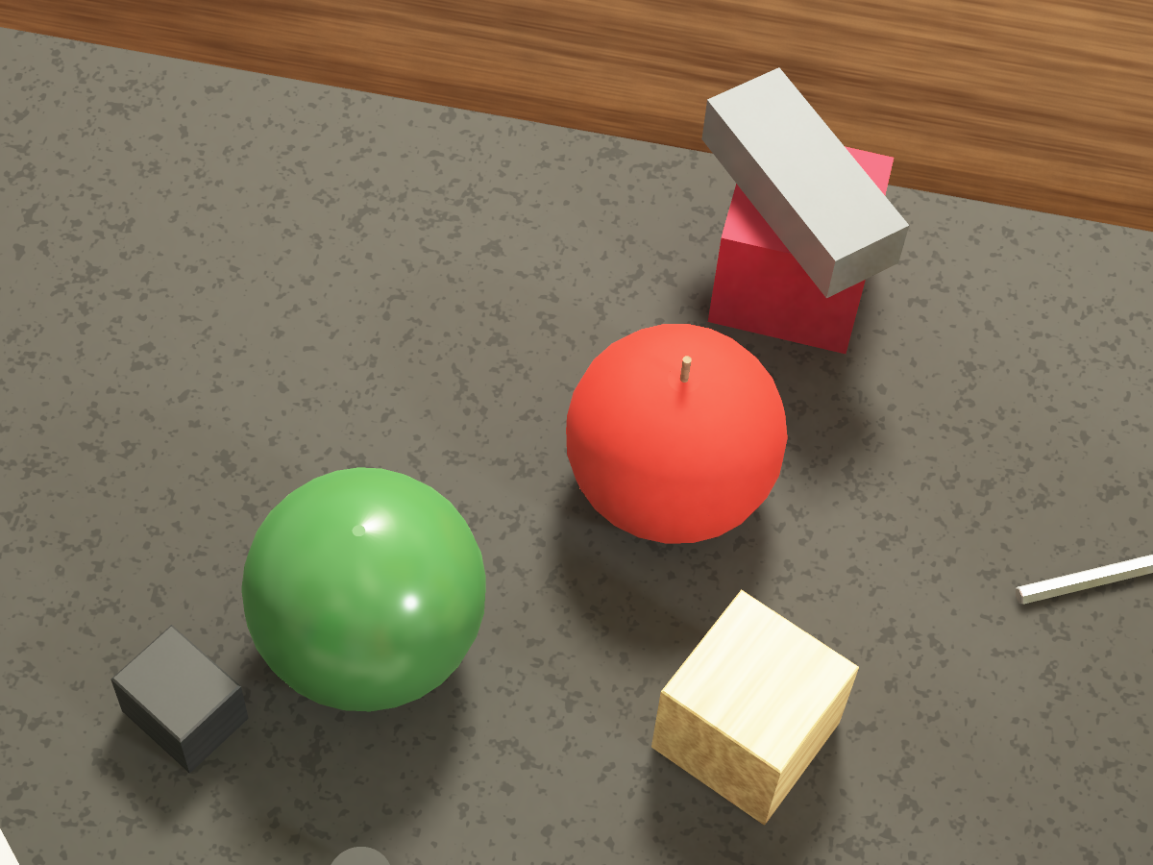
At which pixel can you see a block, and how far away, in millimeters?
(803, 182), 648 millimeters

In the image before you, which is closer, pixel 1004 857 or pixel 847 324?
pixel 1004 857

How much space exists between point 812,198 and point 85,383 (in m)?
0.235

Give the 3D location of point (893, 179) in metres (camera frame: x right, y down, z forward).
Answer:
(0.143, -0.115, 0.974)

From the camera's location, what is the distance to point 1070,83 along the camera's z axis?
899 mm

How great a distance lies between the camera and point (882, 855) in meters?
0.607

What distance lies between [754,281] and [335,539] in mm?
173

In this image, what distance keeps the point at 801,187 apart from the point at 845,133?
316 millimetres

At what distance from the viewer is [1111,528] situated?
2.182ft

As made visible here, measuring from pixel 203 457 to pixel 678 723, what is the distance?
17.6cm

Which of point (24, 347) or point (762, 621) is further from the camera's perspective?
point (24, 347)

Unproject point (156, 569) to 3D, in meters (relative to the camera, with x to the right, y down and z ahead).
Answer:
(-0.126, 0.041, 0.645)

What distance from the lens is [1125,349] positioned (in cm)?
70.0

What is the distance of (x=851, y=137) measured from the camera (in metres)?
0.955

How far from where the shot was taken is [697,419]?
61.0 cm

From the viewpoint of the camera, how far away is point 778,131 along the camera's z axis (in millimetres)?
658

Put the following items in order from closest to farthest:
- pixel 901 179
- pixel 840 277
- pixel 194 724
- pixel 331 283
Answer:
pixel 194 724 < pixel 840 277 < pixel 331 283 < pixel 901 179

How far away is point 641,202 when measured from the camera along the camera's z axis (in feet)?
2.374

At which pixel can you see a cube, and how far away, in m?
[752, 706], 0.586 m
